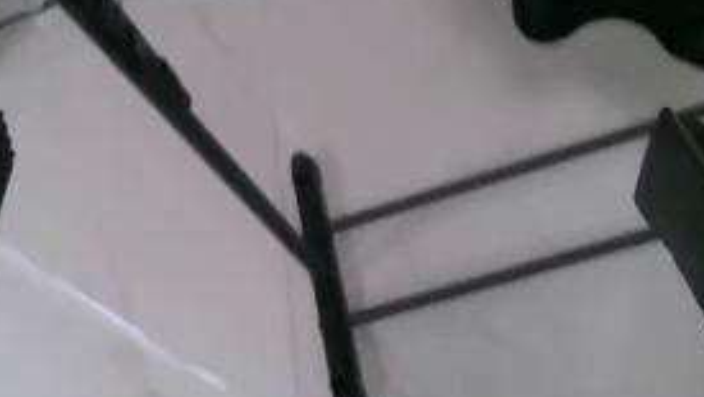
Question: i need the depth for the spot at <508, 380>
A) 1691mm B) 2675mm C) 1069mm D) 4232mm
Answer: C)

Question: Is the spot at <577, 303> at less than 2000mm from the camera?
A) Yes B) No
Answer: A)

Question: Give me the range from the camera to the spot at <469, 85>.
A) 685mm B) 1268mm C) 370mm D) 200mm
Answer: B)

